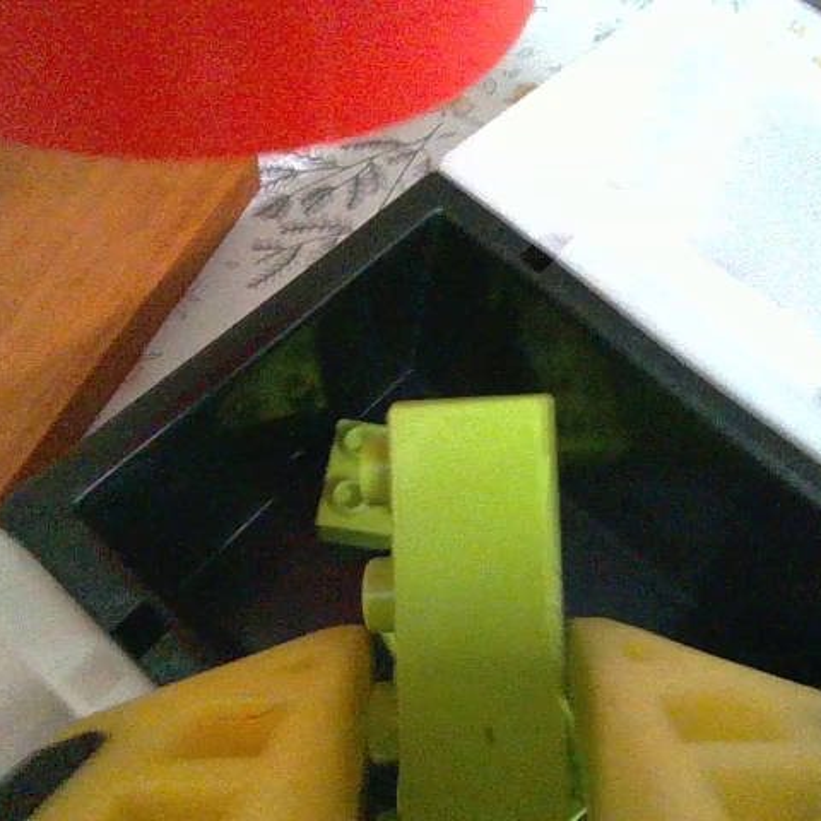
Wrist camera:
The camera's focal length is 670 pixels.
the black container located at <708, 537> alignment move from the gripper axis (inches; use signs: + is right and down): +2.5, +1.3
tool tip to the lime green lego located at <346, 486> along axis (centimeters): 8.3
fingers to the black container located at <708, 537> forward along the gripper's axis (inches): 2.9
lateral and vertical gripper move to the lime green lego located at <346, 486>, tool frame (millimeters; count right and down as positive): -32, +24
